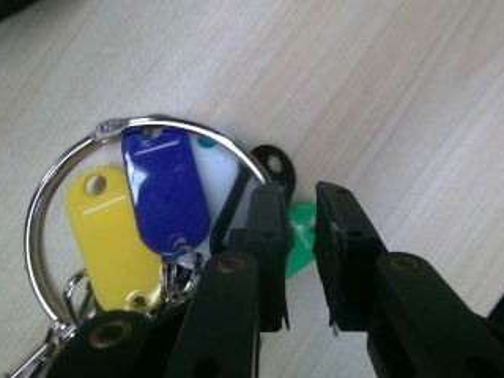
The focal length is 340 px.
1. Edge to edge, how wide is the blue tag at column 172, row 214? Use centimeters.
2.1 cm
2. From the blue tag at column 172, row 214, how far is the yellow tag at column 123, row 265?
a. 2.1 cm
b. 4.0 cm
a. 2.1 cm
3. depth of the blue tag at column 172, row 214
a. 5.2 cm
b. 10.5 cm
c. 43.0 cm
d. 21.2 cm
b. 10.5 cm
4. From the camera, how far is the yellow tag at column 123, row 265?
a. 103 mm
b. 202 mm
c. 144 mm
a. 103 mm
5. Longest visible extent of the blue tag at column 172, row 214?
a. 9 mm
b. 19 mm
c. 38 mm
c. 38 mm
